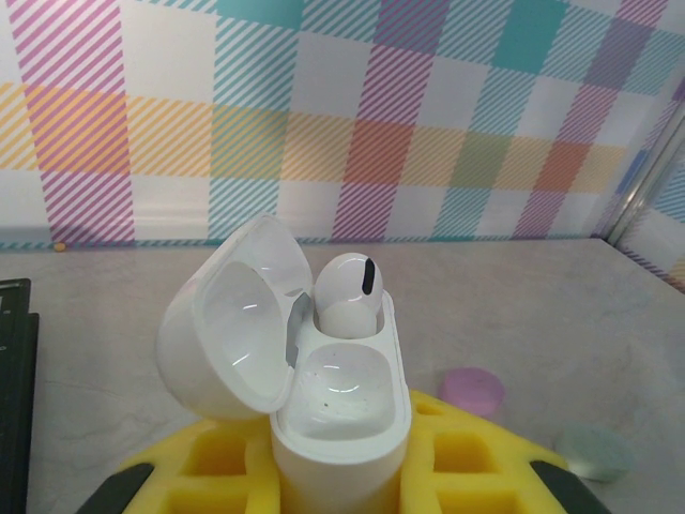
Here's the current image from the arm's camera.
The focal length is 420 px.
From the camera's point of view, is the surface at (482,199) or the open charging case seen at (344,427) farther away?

The surface at (482,199), by depth.

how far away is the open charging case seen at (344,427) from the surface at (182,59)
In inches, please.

Approximately 18.4 inches.

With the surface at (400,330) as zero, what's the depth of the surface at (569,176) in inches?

The surface at (569,176) is 10.4 inches farther back.

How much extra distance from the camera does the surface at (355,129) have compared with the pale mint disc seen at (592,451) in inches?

About 7.8 inches further away.

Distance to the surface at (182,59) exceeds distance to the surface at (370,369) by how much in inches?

Around 14.3 inches, I think.

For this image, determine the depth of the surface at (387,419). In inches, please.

I'd say 2.4 inches.

